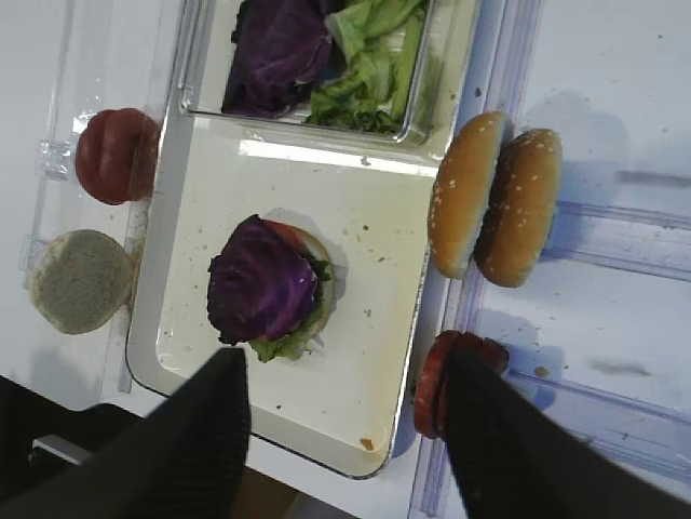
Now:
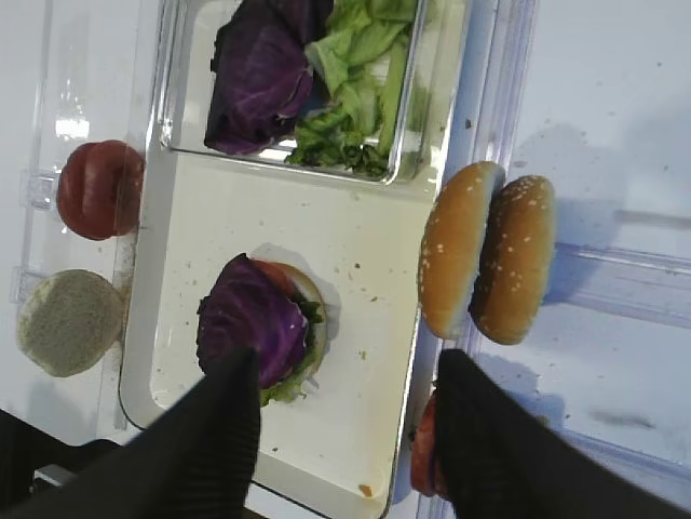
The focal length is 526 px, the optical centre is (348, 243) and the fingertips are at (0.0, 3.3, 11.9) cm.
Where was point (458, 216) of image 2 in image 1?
[470, 154]
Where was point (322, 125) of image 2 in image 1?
[337, 92]
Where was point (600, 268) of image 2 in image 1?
[601, 225]
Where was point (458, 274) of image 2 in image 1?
[469, 206]
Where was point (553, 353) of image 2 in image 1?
[553, 306]
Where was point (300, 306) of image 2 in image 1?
[310, 262]
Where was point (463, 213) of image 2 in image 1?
[475, 151]
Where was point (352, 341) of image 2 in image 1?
[358, 300]
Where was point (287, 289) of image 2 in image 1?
[297, 247]
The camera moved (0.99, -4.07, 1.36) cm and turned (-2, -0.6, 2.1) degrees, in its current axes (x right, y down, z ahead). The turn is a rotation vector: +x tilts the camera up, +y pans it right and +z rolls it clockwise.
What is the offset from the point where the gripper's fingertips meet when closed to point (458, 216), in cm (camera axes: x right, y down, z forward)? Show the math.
In image 1: (470, 154)
Lens distortion: small
Without the rotation = (470, 154) rotated by (2, 0.6, -2.1) degrees = (473, 130)
Parallax in y = 130 - 216 = -86 px
Pixels from centre = 130 - 243 = -113 px
Depth = (focal length * move down - pixels from centre * move ahead) / parallax = (526 * (-4.07) - (-113) * 1.36) / (-86) = (-2140.82 - (-153.68)) / (-86) = -1987.14 / (-86) = 23.1 cm
Right of the camera = (x - centre x) * depth / focal length = (458 - 348) * 23.1 / 526 = 4.8 cm
Down from the camera = (y - centre y) * depth / focal length = (216 - 243) * 23.1 / 526 = -1.2 cm
From the fingertips = (right, down, depth) - fingertips = (4.8, -1.2, 23.1) - (0.0, 3.3, 11.9) = (4.8, -4.5, 11.2) cm
Is that point where the fingertips would close? no
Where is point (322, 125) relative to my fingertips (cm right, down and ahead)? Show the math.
In image 1: (337, 92)
Lens distortion: small
Without the rotation = (337, 92) rotated by (2, 0.6, -2.1) degrees = (336, 72)
Parallax in y = 72 - 125 = -53 px
Pixels from centre = 72 - 243 = -171 px
Depth = (focal length * move down - pixels from centre * move ahead) / parallax = (526 * (-4.07) - (-171) * 1.36) / (-53) = (-2140.82 - (-232.56)) / (-53) = -1908.26 / (-53) = 36.0 cm
Right of the camera = (x - centre x) * depth / focal length = (322 - 348) * 36.0 / 526 = -1.8 cm
Down from the camera = (y - centre y) * depth / focal length = (125 - 243) * 36.0 / 526 = -8.1 cm
From the fingertips = (right, down, depth) - fingertips = (-1.8, -8.1, 36.0) - (0.0, 3.3, 11.9) = (-1.8, -11.4, 24.1) cm
Is that point where the fingertips would close? no
